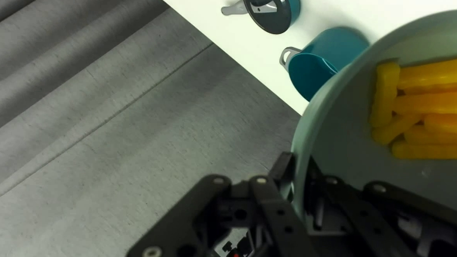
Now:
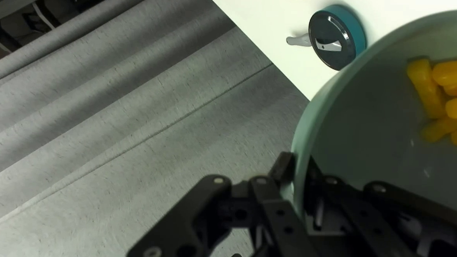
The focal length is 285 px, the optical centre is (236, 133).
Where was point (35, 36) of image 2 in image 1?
out of view
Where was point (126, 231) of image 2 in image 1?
[73, 240]
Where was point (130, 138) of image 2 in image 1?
[64, 140]
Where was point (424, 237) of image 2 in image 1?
on the gripper
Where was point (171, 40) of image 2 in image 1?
[97, 28]
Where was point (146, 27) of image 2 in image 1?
[65, 15]
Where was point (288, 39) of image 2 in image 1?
[222, 9]
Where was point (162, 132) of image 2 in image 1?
[100, 128]
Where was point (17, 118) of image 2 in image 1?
out of view
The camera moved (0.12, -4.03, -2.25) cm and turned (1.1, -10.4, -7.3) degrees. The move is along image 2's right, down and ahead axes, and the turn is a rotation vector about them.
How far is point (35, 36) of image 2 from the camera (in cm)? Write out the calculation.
Match in image 1: out of view, so can't triangulate
Estimated depth ≈ 257.5 cm
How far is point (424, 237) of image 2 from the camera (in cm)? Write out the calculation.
Match in image 1: it moves with the camera, so can't triangulate
Estimated depth ≈ 10.2 cm
